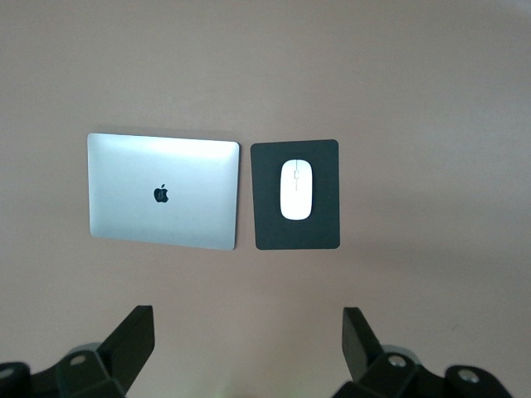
Input: Report the depth value at the mouse.
Output: 592 millimetres
Input: Tell me how long the silver laptop is, end to end.
Output: 304 millimetres
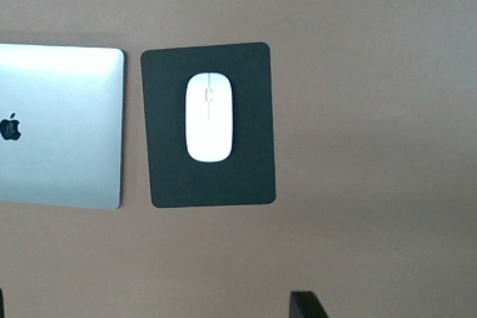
Input: Report the depth value at the silver laptop.
Output: 644 millimetres
